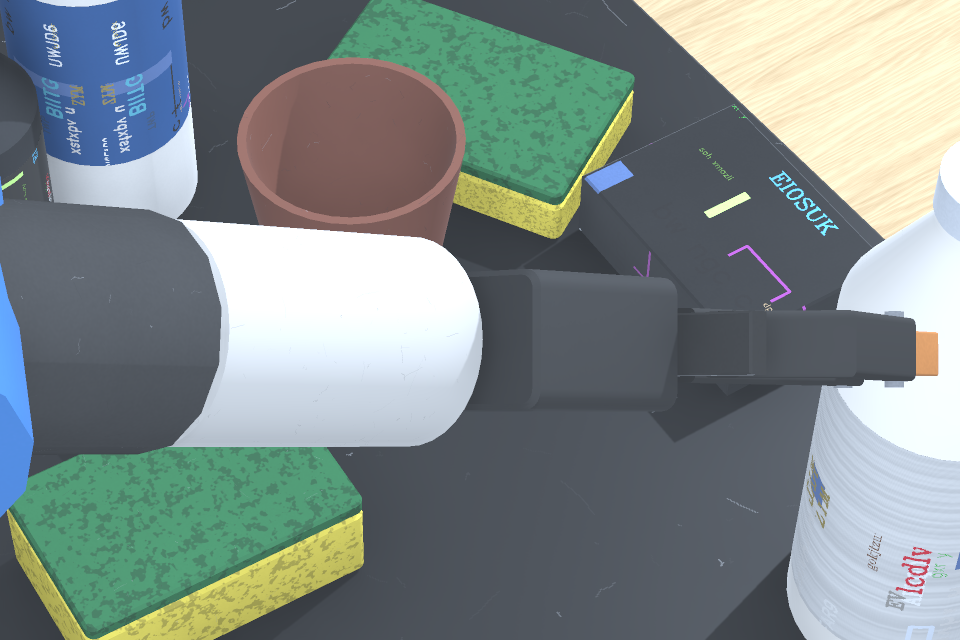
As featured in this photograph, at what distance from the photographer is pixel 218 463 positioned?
84.7 cm

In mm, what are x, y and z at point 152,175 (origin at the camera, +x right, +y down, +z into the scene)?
(-113, -50, 935)

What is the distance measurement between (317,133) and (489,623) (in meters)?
0.182

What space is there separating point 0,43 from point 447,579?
294mm

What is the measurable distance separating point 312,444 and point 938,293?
22.8 centimetres

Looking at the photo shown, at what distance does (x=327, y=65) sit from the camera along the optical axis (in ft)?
2.967

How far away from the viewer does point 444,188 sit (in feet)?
2.855

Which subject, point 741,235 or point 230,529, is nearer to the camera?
point 230,529

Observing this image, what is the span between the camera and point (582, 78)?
3.197 feet

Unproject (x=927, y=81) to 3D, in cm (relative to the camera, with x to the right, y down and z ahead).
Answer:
(31.9, -17.0, 192.6)

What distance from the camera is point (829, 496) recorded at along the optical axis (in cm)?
79.7

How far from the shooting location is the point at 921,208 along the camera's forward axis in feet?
6.066

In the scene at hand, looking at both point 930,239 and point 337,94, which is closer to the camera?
point 930,239

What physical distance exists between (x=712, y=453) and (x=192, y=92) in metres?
0.247

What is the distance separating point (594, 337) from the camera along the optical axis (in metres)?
0.583

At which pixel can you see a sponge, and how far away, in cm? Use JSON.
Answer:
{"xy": [184, 538], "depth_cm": 82.9}

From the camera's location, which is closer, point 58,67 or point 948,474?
point 948,474

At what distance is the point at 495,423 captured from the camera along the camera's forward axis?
0.906 meters
